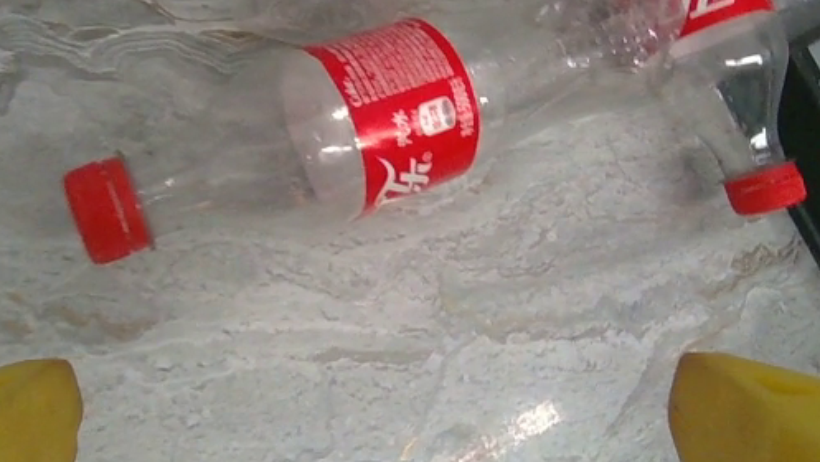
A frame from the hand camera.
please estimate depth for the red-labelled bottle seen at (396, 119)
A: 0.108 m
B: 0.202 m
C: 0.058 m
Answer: B
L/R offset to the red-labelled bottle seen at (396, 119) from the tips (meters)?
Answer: 0.008 m to the right.
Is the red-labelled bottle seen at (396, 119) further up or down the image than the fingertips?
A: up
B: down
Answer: A
